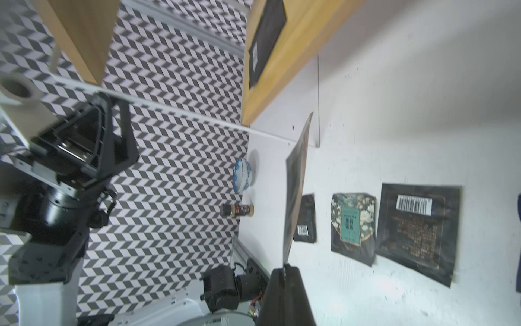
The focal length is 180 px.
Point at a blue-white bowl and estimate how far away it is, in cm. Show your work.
Location: (243, 171)
Endpoints: (242, 191), (245, 159)
Apparent size = √((245 − 242)² + (191 − 159)²) = 32 px
Physical size ≈ 10.0 cm
Depth = focal length × physical size ÷ apparent size = 180 × 10.0 ÷ 32 = 56.2 cm
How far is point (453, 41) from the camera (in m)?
0.19
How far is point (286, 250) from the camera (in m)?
0.10
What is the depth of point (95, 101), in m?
0.20
